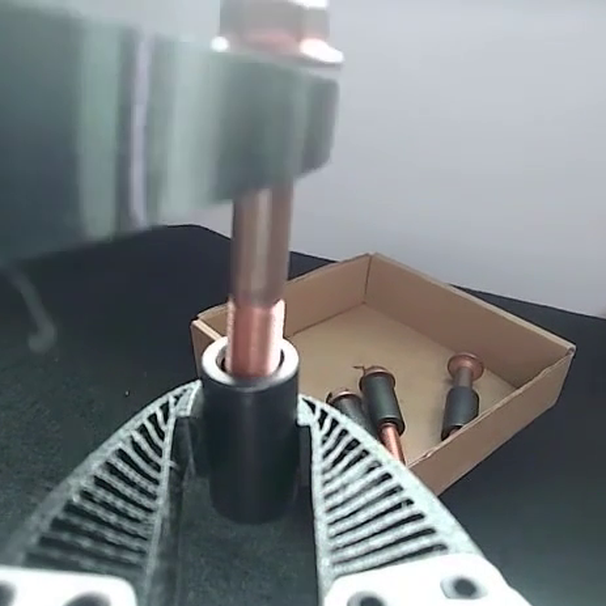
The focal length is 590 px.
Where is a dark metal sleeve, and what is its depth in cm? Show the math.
Position in the image: (250, 418)
Edge pixels: (203, 431), (297, 431)
Apparent size = 297 − 203 = 94 px
Actual size ≈ 1.9 cm
Depth = focal length × actual size ÷ apparent size = 590 × 1.9 ÷ 94 = 11.9 cm
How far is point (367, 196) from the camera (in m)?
0.49
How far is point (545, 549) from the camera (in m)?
0.26
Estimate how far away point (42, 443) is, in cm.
31.2
